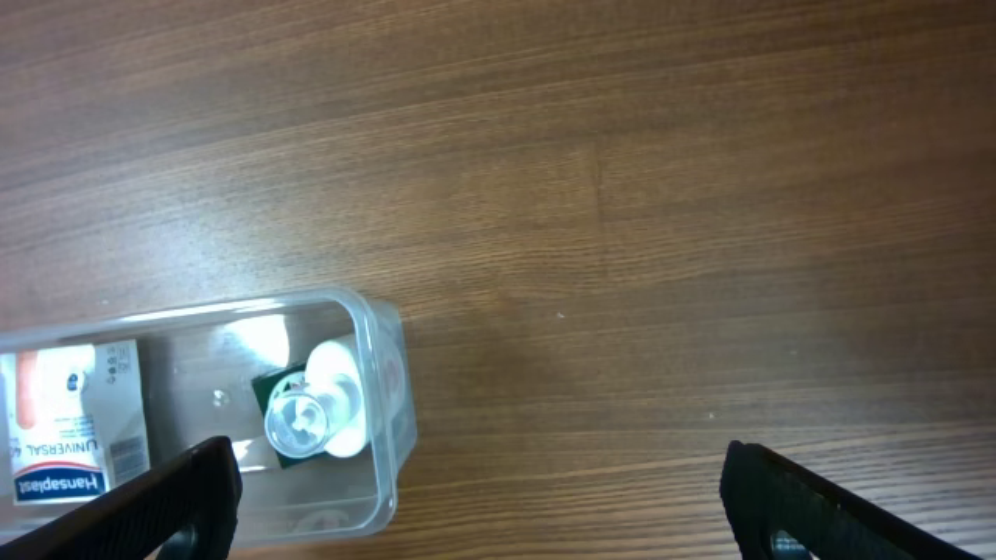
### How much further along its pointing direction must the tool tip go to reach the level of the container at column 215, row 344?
24.7 cm

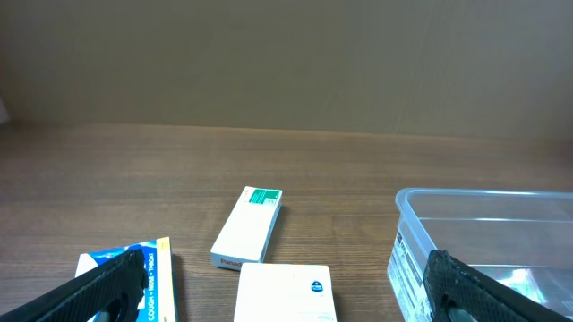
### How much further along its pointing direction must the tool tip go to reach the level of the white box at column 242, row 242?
16.2 cm

